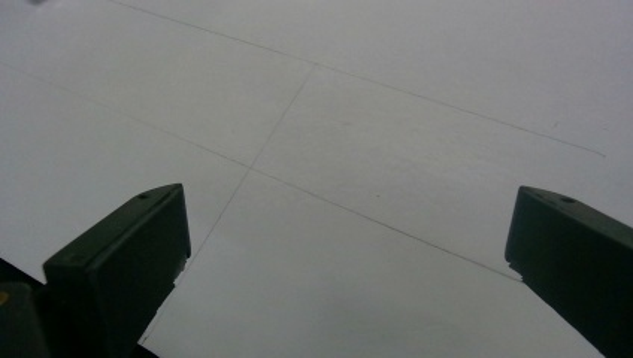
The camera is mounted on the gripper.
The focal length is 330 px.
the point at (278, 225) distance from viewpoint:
18.3 cm
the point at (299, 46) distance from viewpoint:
24.1 cm
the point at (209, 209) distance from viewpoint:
19.0 cm
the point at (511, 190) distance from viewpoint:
18.3 cm
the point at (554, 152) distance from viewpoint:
19.2 cm
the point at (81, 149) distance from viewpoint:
21.4 cm
